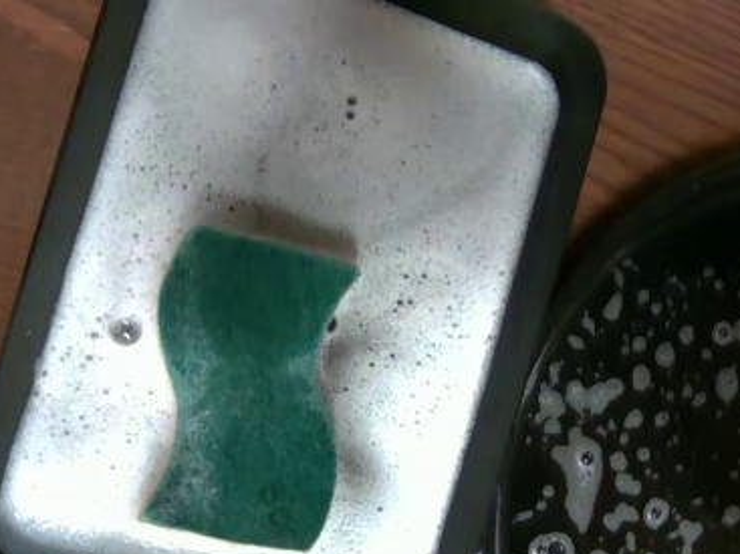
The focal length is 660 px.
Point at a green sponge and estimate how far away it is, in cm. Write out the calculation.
Location: (253, 293)
Edge pixels: (232, 541), (262, 242)
Size in the image = √((262 − 232)² + (541 − 242)²) = 301 px
Physical size ≈ 11.6 cm
Depth = focal length × physical size / size in the image = 660 × 11.6 / 301 = 25.4 cm
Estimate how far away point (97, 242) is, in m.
0.253
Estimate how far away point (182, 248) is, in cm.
25.5
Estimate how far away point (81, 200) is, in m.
0.252
